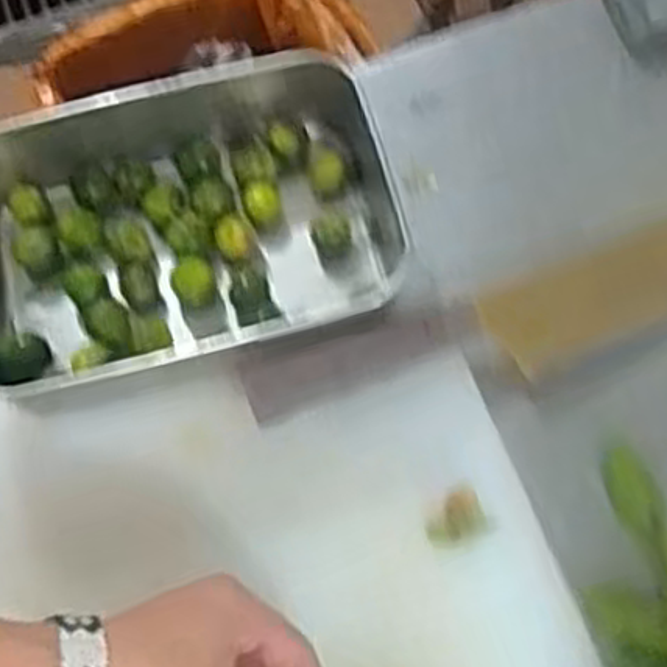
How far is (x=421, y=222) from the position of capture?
0.633 meters

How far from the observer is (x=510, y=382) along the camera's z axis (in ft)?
1.886

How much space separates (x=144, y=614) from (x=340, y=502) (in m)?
0.128

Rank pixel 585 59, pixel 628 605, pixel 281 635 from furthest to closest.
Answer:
pixel 585 59
pixel 628 605
pixel 281 635

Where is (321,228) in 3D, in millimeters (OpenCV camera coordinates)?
(-6, -57, 577)

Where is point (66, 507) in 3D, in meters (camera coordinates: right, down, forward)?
(-0.133, 0.085, 0.555)

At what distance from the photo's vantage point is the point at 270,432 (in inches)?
21.32

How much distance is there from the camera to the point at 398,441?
1.760 ft

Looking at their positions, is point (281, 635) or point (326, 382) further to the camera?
point (326, 382)

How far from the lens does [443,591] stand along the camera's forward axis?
0.526 metres

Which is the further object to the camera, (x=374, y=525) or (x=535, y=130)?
(x=535, y=130)

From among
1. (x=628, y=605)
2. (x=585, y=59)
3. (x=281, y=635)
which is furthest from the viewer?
(x=585, y=59)

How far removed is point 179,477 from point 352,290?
0.131 meters

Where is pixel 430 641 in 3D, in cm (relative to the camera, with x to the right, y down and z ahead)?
(4.5, 14.0, 52.2)

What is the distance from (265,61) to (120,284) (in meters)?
0.141

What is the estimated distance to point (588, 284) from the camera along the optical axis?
1.822 feet

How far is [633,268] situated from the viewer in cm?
55.8

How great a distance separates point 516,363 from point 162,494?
192 millimetres

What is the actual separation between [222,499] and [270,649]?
0.095 m

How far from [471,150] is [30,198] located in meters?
0.256

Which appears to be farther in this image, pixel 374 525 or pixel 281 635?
pixel 374 525

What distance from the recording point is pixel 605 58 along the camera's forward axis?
24.53 inches

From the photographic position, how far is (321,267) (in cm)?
57.7
